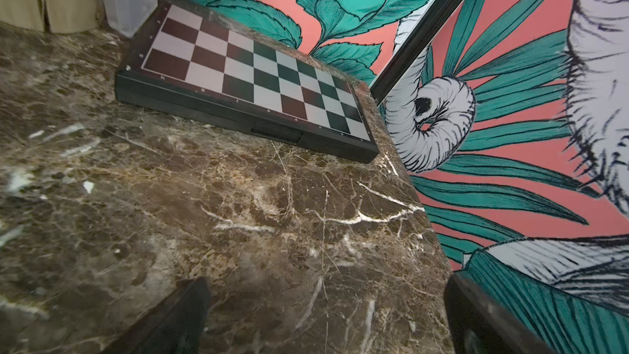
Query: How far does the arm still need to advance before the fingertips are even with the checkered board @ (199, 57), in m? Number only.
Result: 0.204
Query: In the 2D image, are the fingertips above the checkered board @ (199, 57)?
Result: no
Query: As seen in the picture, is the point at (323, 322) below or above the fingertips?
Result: below
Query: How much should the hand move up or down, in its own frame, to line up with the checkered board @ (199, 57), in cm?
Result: up: 5.8
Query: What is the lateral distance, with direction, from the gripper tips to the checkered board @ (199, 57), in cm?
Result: left: 13.0
